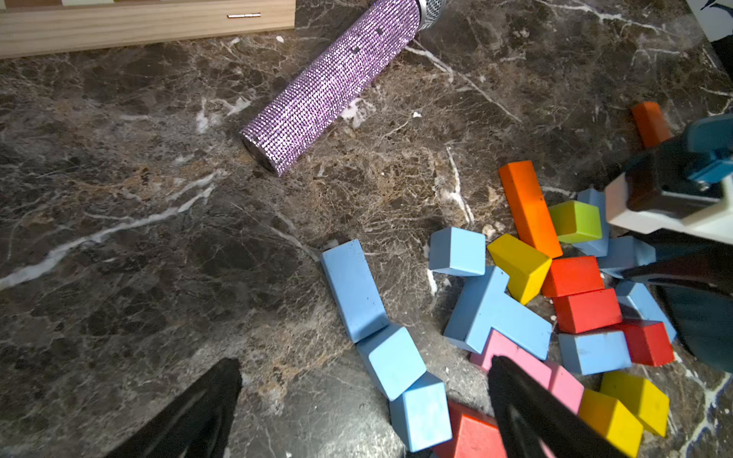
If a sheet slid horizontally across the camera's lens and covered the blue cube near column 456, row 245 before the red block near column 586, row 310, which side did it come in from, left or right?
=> left
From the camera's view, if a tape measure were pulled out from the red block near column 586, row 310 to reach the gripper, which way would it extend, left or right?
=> left
